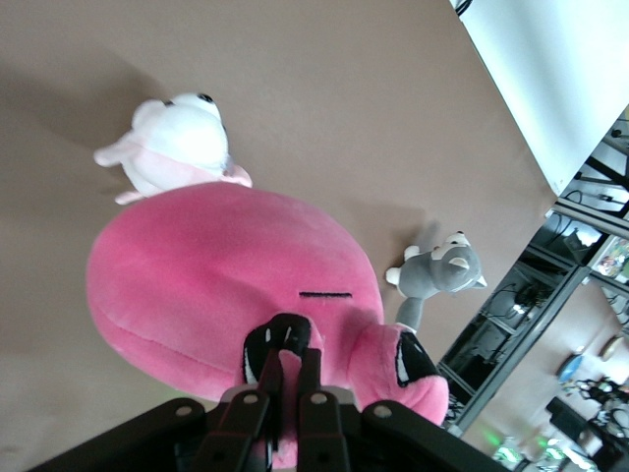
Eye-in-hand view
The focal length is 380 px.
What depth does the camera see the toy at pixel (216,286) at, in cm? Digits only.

20.0

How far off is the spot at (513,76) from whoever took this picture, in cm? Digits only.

84.5

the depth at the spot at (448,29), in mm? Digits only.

696

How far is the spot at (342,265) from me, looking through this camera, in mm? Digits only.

218

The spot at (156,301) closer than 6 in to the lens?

No.

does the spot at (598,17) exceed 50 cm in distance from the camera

Yes.

